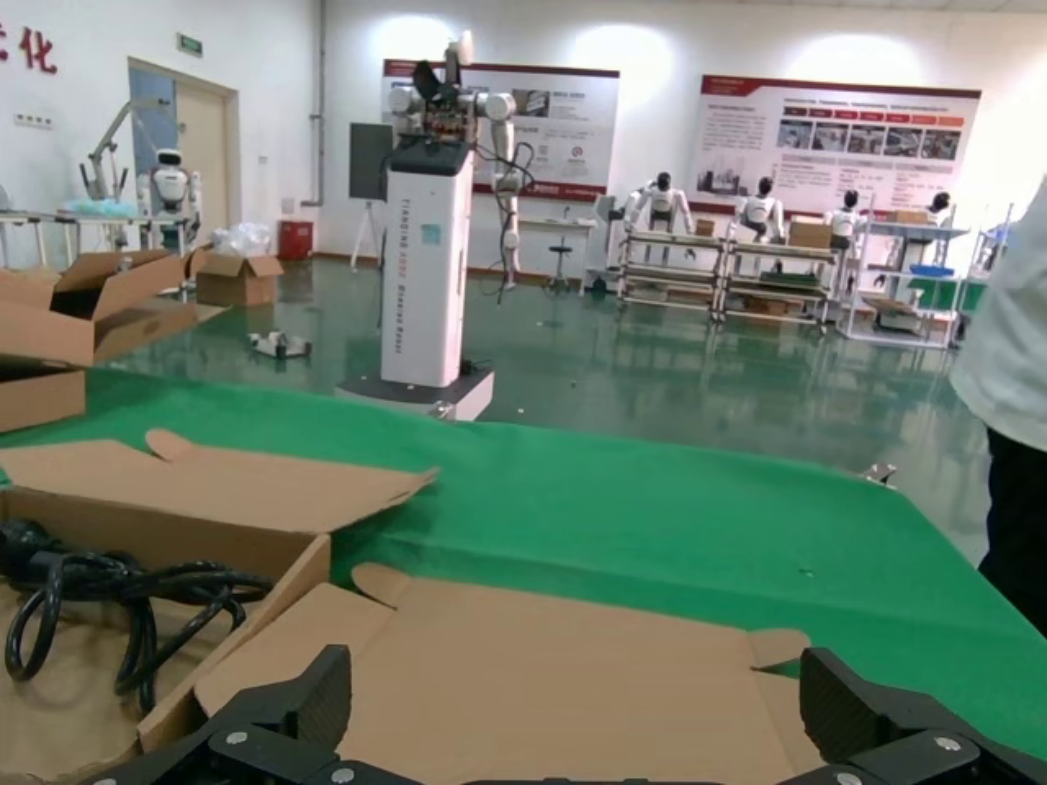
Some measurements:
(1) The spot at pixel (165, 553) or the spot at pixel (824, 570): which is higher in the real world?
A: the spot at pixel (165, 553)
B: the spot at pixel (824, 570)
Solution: A
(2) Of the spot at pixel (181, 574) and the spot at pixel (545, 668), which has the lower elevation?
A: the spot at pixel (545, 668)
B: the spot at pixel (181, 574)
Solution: A
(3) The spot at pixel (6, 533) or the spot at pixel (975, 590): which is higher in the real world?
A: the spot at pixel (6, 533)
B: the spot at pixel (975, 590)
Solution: A
